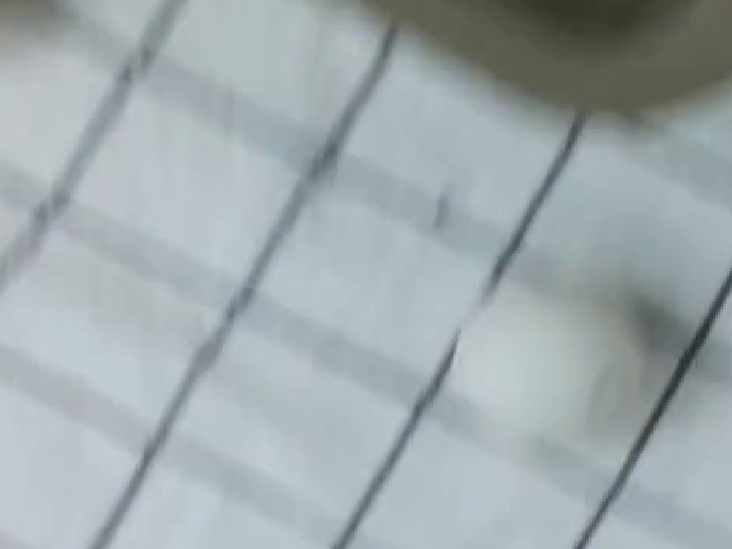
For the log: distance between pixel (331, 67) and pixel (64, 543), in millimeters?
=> It comes to 126mm.
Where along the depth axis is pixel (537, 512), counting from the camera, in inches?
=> 12.7in.
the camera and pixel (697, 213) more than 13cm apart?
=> yes
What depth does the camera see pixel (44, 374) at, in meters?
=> That's 0.344m.
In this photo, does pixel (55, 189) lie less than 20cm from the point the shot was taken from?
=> no
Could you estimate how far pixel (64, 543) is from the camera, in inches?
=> Its depth is about 13.4in.
